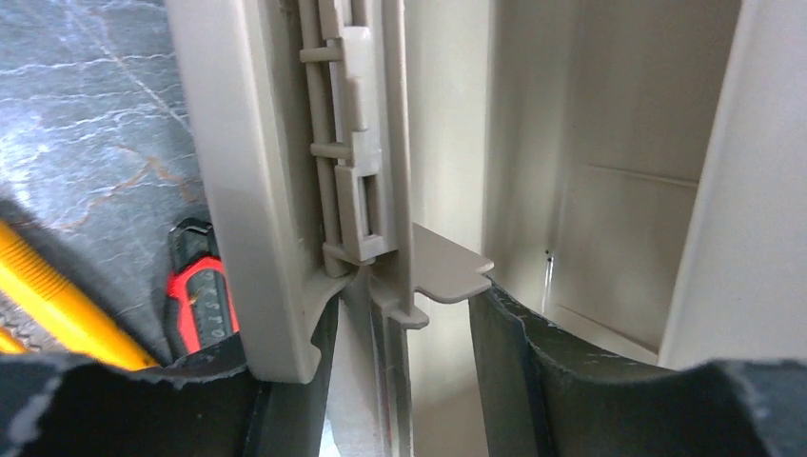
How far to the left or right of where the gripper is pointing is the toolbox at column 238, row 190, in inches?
For the toolbox at column 238, row 190: 0.8 inches left.
